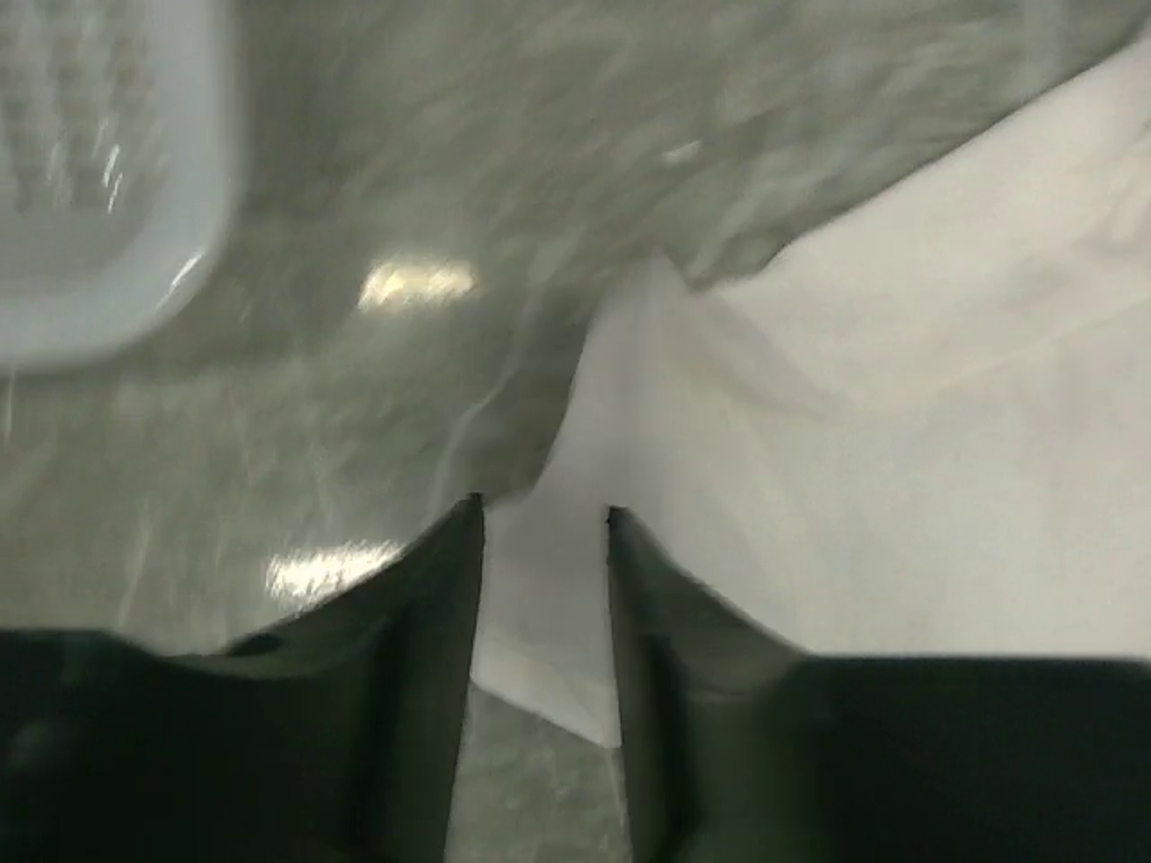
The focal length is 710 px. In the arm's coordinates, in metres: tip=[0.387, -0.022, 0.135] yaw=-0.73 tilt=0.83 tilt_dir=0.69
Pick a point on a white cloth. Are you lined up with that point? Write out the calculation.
White cloth: pixel (885, 435)
Where the gripper would land if it went straight down: (510, 466)
Gap right in the image: about 0.149 m
Gap up in the image: about 0.012 m
Image right, in the arm's axes = (cos(yaw), sin(yaw)) = (cos(-0.73), sin(-0.73)) = (0.745, -0.667)
Image up, in the arm's axes = (-sin(yaw), cos(yaw)) = (0.667, 0.745)
Move = gap right * image right + gap up * image up = 0.149 * (0.745, -0.667) + 0.012 * (0.667, 0.745) = (0.119, -0.090) m
New position = tip + move = (0.387, -0.022) + (0.119, -0.090) = (0.506, -0.112) m
Distance to move = sqrt(0.119^2 + (-0.090)^2) = 0.149 m
Lined up (within 0.02 m)? 0.149 >= 0.02, so no
